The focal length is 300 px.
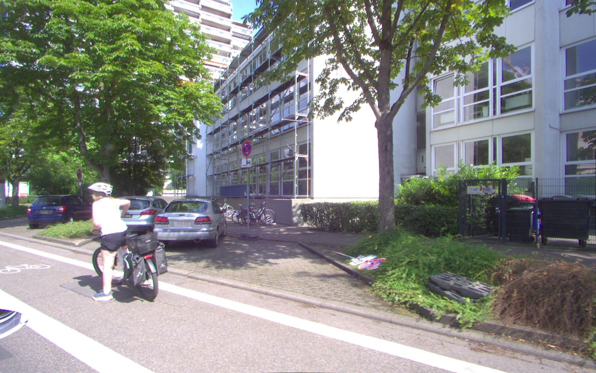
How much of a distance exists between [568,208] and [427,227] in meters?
3.80

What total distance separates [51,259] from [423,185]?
11.7 m

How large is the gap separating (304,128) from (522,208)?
10210mm

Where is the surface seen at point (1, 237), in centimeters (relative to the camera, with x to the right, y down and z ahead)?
(-1101, 159, 1131)

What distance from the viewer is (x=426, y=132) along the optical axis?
58.6 ft

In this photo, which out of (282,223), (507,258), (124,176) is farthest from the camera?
(124,176)

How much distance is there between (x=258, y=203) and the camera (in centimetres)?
1877

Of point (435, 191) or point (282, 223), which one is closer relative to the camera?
point (435, 191)

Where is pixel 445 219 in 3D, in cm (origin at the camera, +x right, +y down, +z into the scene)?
(489, 87, 1013)

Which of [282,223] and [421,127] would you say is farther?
[421,127]

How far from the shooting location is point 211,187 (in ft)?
102

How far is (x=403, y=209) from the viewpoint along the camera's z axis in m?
10.9

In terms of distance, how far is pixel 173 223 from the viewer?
27.1 ft

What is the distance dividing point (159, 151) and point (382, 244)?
16858mm

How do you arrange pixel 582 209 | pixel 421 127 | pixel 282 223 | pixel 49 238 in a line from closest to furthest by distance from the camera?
pixel 582 209 < pixel 49 238 < pixel 282 223 < pixel 421 127

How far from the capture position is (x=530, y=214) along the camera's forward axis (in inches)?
359

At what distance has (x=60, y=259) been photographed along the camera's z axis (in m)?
7.34

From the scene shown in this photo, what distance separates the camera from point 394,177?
7129 millimetres

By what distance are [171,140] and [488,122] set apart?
52.9 ft

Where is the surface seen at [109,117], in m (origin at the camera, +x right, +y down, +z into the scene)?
(-8.50, -3.25, 13.73)

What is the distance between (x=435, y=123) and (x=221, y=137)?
19507 millimetres

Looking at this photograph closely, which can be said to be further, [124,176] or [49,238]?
[124,176]

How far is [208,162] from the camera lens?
3105cm
